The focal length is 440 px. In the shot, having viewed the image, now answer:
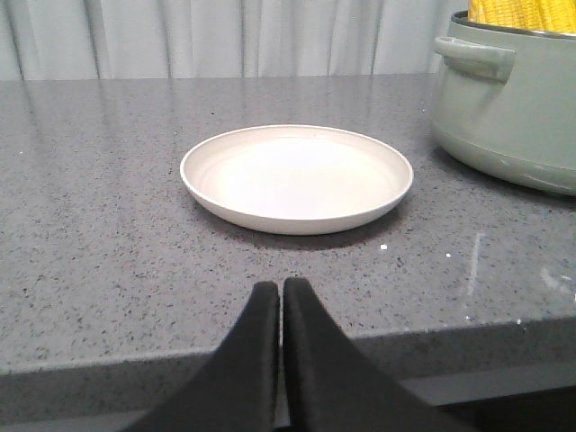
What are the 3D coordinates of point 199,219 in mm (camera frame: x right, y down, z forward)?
(-62, 18, 352)

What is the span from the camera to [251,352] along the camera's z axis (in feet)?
0.265

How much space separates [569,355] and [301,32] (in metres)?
0.670

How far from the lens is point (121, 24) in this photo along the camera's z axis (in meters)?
0.745

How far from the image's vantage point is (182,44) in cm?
78.0

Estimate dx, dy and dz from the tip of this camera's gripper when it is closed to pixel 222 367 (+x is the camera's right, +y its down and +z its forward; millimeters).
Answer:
(-10, -1, -45)

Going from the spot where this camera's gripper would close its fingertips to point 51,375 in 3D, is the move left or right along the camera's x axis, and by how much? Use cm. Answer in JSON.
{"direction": "left", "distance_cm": 11.4}

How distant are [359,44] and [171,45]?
1.106ft

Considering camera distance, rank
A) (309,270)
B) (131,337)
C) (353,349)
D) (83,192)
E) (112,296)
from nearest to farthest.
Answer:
(353,349)
(131,337)
(112,296)
(309,270)
(83,192)

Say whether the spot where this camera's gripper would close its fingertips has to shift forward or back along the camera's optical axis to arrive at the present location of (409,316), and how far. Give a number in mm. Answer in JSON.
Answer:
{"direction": "forward", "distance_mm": 137}

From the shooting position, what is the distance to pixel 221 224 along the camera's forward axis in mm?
344

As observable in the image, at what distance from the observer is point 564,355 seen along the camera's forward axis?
0.897 ft

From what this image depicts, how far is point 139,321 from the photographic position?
25.3 centimetres

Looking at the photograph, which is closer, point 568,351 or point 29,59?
point 568,351

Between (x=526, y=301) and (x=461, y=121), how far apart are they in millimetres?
190

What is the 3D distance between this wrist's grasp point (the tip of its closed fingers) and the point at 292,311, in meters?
0.025

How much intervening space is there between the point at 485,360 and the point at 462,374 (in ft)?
0.053

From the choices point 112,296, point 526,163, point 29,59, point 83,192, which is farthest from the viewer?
point 29,59

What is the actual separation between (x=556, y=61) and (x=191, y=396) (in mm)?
366

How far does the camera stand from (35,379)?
8.86 inches

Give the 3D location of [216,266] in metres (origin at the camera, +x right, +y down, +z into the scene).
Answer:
(-0.041, 0.047, 0.297)

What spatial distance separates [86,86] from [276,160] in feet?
1.483

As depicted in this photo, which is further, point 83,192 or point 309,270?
point 83,192

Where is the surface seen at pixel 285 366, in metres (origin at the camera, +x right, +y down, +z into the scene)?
(0.002, 0.043, 0.112)

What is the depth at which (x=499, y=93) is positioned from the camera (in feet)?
1.198

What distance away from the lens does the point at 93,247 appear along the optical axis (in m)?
0.317

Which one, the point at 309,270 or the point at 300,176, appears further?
the point at 300,176
